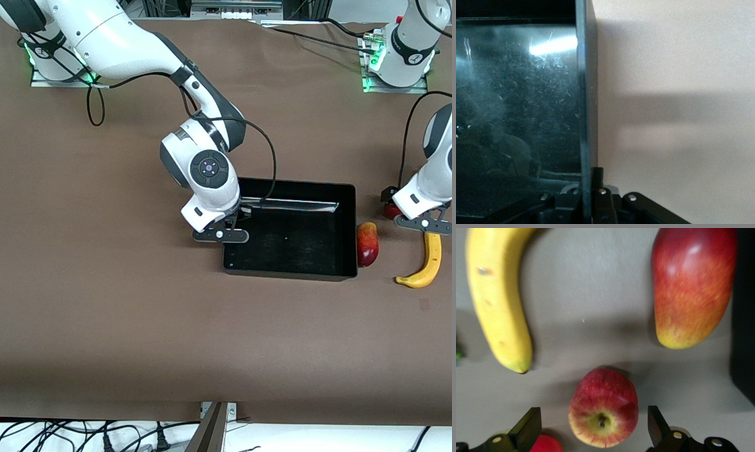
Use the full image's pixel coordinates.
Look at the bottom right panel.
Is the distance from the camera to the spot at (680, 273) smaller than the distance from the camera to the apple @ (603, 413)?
Yep
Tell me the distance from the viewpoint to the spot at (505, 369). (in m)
0.224 m
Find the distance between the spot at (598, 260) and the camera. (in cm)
18.1 cm
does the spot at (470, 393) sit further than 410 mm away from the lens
Nope
